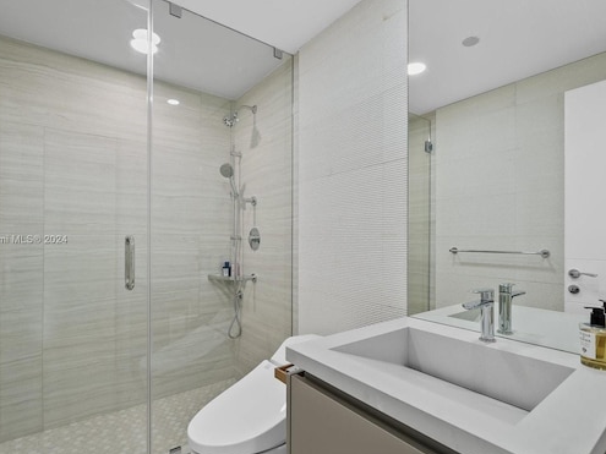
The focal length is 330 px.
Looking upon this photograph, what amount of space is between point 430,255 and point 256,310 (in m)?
1.11

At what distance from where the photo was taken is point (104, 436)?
63.1 inches

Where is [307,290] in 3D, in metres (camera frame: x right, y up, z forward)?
(0.03, -0.36, 1.82)

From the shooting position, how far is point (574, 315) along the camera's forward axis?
0.89 m

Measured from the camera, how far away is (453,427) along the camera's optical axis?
52 centimetres

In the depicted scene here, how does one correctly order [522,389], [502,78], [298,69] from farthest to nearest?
[298,69]
[502,78]
[522,389]

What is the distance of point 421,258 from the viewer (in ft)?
4.17

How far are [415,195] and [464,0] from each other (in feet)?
2.24

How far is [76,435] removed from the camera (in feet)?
5.16

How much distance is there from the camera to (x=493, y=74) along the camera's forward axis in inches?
43.4

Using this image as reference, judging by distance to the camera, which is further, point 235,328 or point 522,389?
point 235,328

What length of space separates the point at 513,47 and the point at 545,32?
87 millimetres

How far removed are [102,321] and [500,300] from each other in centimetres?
178

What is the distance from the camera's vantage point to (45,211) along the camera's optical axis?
1.54 m

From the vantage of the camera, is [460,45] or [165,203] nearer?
[460,45]

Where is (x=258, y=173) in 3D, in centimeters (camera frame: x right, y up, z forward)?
(-26, 31, 195)

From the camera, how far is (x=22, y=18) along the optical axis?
1.49 m

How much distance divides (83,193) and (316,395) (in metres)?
1.50

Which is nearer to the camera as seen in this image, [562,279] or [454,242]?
[562,279]

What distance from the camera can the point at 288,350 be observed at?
0.93m

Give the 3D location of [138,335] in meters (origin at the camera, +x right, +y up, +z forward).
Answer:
(-0.84, -0.56, 1.68)

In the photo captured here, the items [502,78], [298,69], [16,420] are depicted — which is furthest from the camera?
[298,69]

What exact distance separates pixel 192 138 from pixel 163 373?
1236 millimetres
